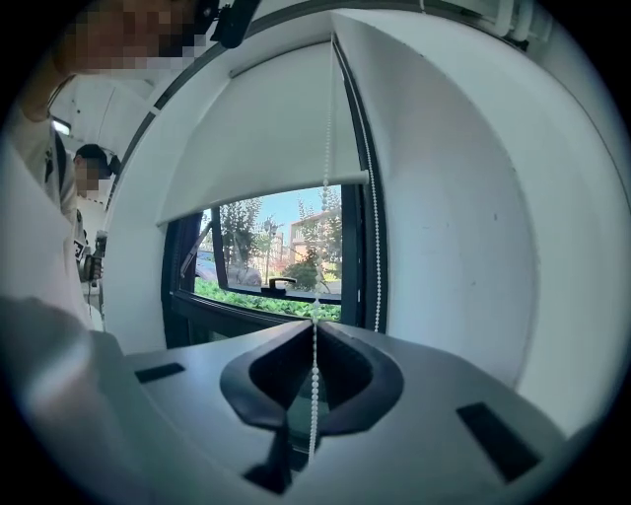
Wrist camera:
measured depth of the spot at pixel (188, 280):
0.536 metres.
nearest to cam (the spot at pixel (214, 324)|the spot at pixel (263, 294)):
The spot at pixel (214, 324).
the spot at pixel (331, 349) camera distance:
0.083 metres.
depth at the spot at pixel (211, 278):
0.661 metres.
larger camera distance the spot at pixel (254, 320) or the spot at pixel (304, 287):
The spot at pixel (304, 287).
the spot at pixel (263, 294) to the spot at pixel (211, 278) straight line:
0.310 metres.
